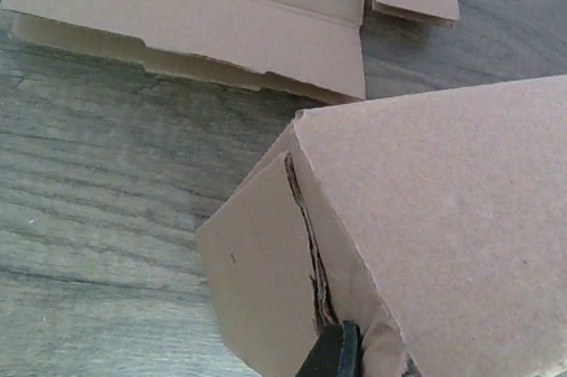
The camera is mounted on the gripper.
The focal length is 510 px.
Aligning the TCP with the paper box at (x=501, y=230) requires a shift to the right.
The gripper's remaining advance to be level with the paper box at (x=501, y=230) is 0.012 m.
